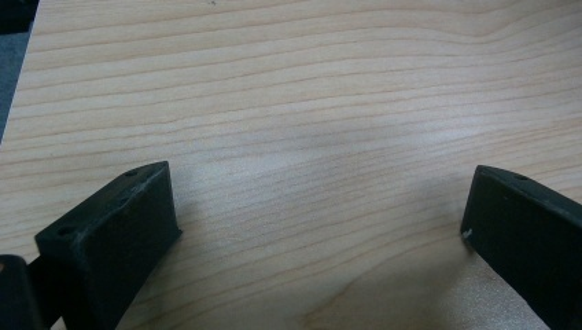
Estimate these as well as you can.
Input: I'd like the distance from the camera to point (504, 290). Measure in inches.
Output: about 3.9 inches
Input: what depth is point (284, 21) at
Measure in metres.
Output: about 0.140 metres
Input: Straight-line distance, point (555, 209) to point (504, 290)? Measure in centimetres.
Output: about 5.2 centimetres
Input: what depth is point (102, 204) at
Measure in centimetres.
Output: about 6.2 centimetres
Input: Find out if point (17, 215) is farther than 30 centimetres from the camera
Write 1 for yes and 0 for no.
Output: 0
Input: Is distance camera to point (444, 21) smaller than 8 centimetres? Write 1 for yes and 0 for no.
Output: 0
